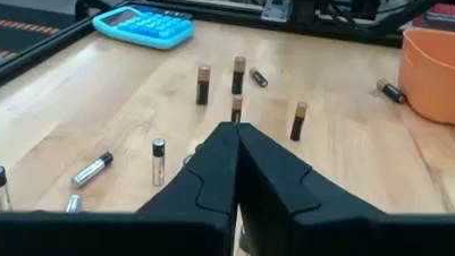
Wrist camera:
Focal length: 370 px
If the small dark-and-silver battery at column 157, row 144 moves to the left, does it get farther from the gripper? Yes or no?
yes
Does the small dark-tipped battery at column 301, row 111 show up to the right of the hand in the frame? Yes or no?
yes
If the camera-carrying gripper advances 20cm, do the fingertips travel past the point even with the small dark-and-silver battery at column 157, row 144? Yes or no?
yes
